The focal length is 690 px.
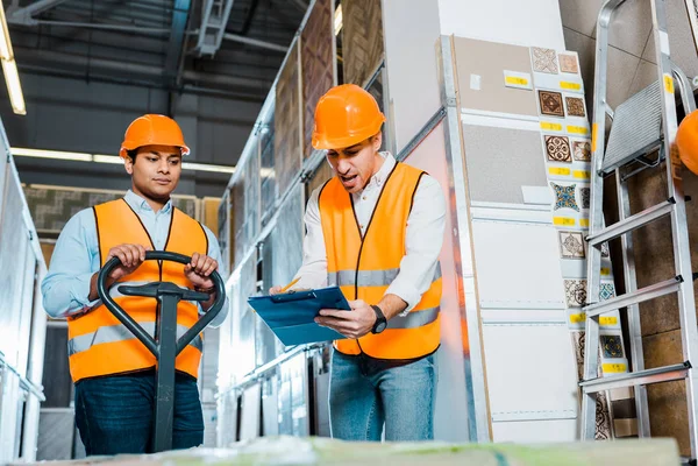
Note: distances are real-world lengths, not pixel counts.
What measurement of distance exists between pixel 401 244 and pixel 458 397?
1015 millimetres

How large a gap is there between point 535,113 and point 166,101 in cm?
1084

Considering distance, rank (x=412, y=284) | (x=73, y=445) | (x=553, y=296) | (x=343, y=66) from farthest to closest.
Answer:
(x=73, y=445) → (x=343, y=66) → (x=553, y=296) → (x=412, y=284)

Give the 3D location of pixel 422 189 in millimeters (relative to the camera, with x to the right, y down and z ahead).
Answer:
(266, -157, 2480)

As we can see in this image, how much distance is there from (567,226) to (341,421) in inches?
65.7

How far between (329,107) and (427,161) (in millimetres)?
1148

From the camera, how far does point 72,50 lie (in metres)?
12.9

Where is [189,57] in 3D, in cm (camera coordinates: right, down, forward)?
(-318, -348, 1371)

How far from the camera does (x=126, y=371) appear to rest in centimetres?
219

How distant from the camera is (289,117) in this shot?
21.7 feet

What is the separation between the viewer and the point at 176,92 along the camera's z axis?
13.3 metres

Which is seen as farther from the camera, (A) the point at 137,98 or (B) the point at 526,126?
(A) the point at 137,98

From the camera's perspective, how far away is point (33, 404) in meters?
8.62

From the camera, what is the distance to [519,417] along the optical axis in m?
3.10

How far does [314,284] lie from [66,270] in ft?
2.86

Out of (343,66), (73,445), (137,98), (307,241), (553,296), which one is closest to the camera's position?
(307,241)

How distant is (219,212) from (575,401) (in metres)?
8.84

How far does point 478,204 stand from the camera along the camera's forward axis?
3.32 m

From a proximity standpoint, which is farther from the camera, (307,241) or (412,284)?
(307,241)

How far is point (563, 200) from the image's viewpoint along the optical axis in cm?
349

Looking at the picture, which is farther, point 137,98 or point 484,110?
point 137,98

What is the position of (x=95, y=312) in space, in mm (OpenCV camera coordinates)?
(-836, 263, 2279)

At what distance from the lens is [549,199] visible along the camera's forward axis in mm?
3465
